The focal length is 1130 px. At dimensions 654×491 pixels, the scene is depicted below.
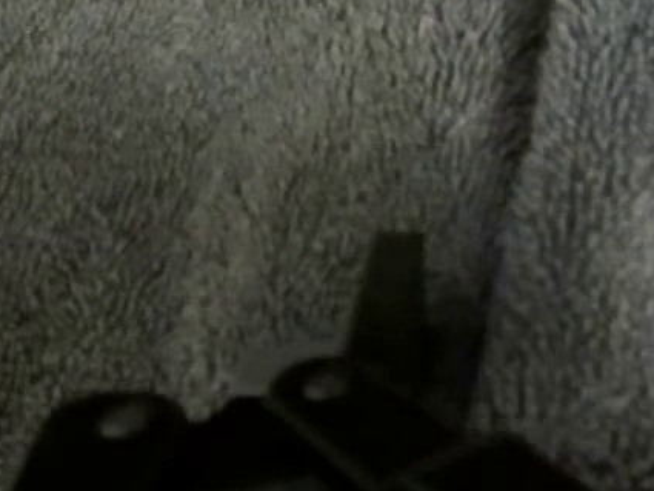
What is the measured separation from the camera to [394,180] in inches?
6.98

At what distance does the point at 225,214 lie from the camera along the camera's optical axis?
0.617 feet

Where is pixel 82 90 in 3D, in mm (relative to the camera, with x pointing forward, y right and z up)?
(207, -42, 28)

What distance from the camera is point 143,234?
191 millimetres

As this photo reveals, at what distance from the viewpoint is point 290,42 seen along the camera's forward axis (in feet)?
0.670

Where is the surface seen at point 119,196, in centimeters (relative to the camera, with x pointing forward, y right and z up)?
(19.5, -3.3, 0.8)

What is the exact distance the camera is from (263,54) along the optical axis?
0.205 m

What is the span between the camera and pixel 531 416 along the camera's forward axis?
142 millimetres

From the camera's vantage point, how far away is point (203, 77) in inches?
8.11

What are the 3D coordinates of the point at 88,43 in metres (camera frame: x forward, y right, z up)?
(0.213, -0.042, 0.037)

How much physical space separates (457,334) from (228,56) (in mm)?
77

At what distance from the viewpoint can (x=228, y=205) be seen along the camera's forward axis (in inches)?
7.42

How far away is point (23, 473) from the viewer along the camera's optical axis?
10.9cm
